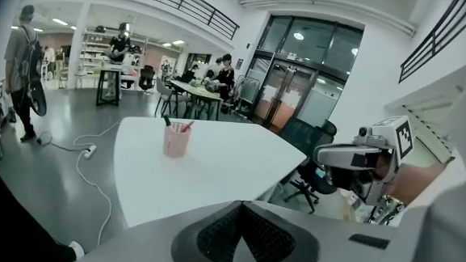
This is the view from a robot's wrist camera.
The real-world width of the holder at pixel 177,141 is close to 3.1 inches.
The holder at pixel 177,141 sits 14.5 inches from the camera.
